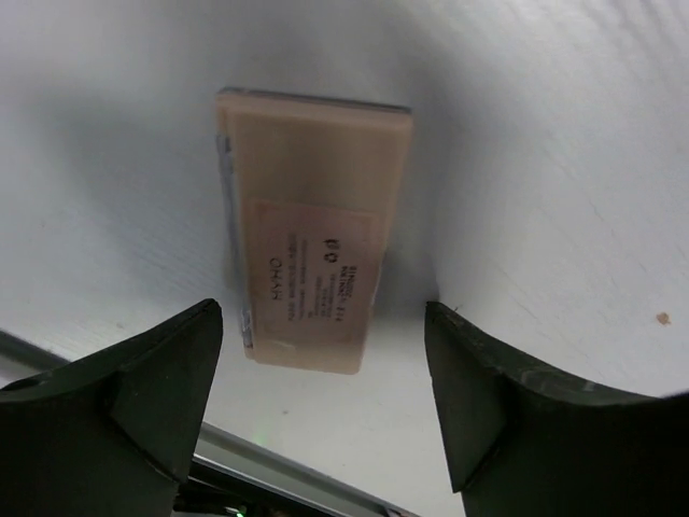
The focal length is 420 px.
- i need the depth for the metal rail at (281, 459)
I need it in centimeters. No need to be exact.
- 26cm
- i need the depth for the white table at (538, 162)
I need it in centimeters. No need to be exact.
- 11cm
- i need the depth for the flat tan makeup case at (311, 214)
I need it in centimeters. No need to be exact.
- 11cm
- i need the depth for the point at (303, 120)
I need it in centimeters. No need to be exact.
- 10cm
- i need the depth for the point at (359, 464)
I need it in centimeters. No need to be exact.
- 25cm
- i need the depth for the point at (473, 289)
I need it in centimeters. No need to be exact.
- 14cm
